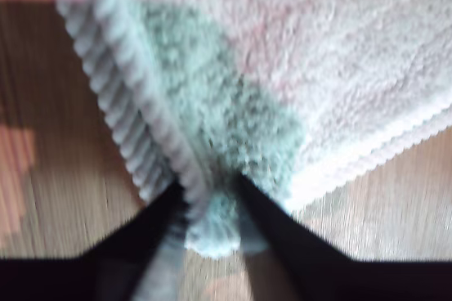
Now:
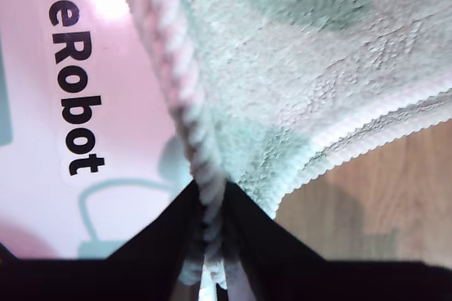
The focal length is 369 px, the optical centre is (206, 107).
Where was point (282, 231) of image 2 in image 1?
on the gripper
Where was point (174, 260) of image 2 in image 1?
on the gripper
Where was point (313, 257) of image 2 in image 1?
on the gripper
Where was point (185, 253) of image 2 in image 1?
on the gripper
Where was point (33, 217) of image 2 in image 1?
out of view
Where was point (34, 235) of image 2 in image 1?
out of view
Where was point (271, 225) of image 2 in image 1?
on the gripper
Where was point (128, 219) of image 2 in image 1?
out of view
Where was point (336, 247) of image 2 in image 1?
out of view
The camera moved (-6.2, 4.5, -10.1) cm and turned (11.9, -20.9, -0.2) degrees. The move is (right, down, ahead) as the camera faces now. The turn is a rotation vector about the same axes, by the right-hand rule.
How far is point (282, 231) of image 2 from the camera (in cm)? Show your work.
In image 1: it moves with the camera, so can't triangulate
Depth by eye ~ 9.1 cm
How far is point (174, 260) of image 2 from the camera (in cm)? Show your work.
In image 1: it moves with the camera, so can't triangulate
Depth by eye ~ 7.7 cm
